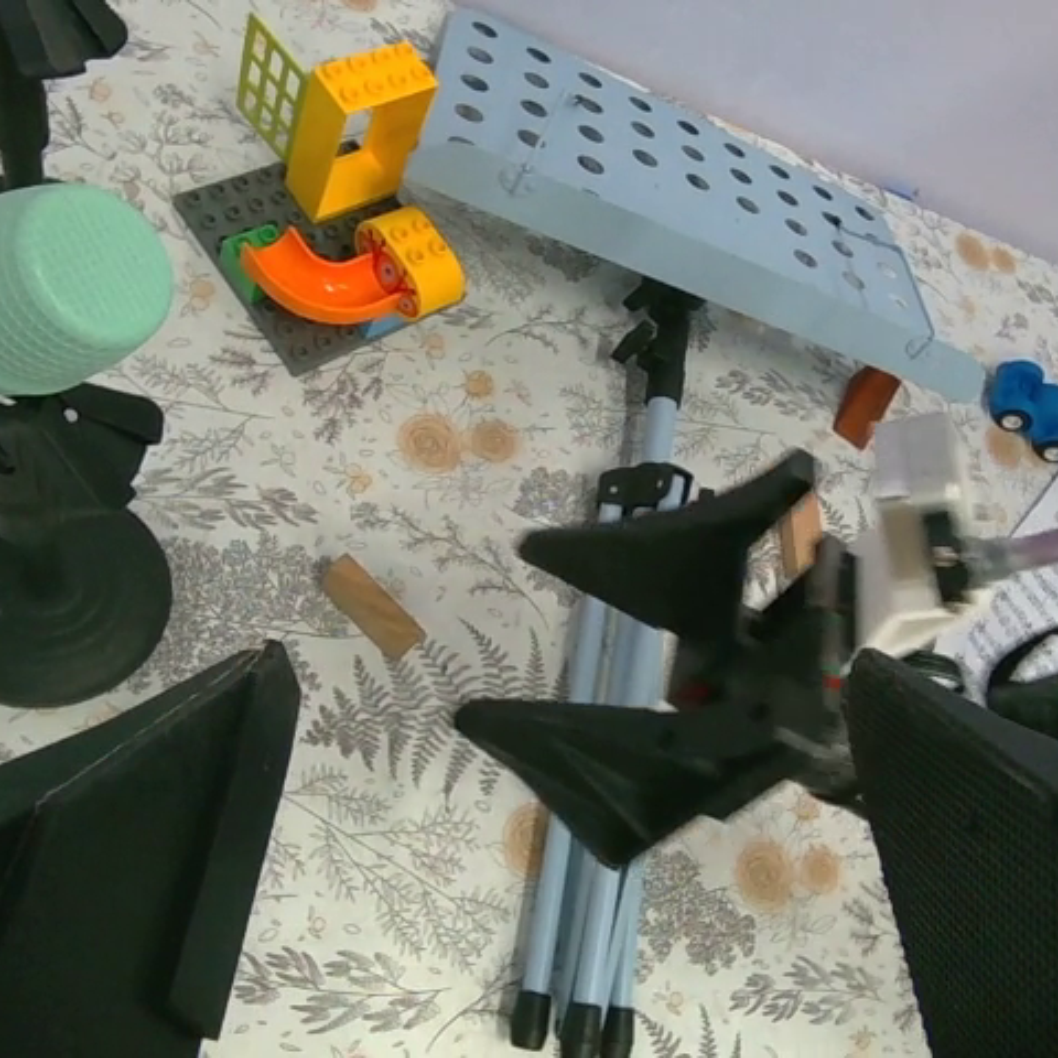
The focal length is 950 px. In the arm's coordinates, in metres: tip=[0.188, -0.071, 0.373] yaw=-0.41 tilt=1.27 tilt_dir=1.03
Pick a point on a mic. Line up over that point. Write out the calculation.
Mic: pixel (27, 296)
Where the gripper would land: (266, 825)
Error right in the image ≈ -0.096 m
Error up in the image ≈ 0.080 m
Image right, in the arm's axes = (cos(yaw), sin(yaw)) = (cos(-0.41), sin(-0.41)) = (0.917, -0.399)
Image up, in the arm's axes = (-sin(yaw), cos(yaw)) = (0.399, 0.917)
Move = error right × image right + error up × image up = -0.096 × (0.917, -0.399) + 0.080 × (0.399, 0.917) = (-0.056, 0.112) m
Target = tip + move = (0.188, -0.071) + (-0.056, 0.112) = (0.132, 0.041) m
Length of the move = √((-0.056)² + 0.112²) = 0.125 m
Lined up to begin with (within 0.02 m)? 0.125 ≥ 0.02, so no
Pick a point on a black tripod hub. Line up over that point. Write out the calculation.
Black tripod hub: pixel (40, 578)
Where the gripper would land: (266, 825)
Error right in the image ≈ -0.117 m
Error up in the image ≈ 0.103 m
Image right, in the arm's axes = (cos(yaw), sin(yaw)) = (cos(-0.41), sin(-0.41)) = (0.917, -0.399)
Image up, in the arm's axes = (-sin(yaw), cos(yaw)) = (0.399, 0.917)
Move = error right × image right + error up × image up = -0.117 × (0.917, -0.399) + 0.103 × (0.399, 0.917) = (-0.066, 0.141) m
Target = tip + move = (0.188, -0.071) + (-0.066, 0.141) = (0.122, 0.070) m
Length of the move = √((-0.066)² + 0.141²) = 0.156 m
Lined up to begin with (within 0.02 m)? 0.156 ≥ 0.02, so no
